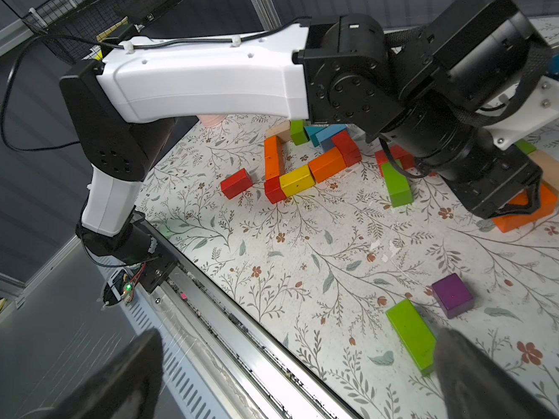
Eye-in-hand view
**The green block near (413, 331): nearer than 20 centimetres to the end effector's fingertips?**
Nope.

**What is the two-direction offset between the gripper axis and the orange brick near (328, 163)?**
4.0 centimetres right / 10.1 centimetres down.

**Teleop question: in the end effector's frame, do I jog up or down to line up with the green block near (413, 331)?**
Down.

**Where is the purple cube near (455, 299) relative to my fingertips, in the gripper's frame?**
15.6 centimetres right / 14.3 centimetres down / 15.3 centimetres forward.

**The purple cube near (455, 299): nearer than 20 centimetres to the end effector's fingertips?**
Nope.

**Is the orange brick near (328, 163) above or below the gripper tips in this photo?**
Above.

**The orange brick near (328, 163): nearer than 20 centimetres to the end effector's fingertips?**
Nope.

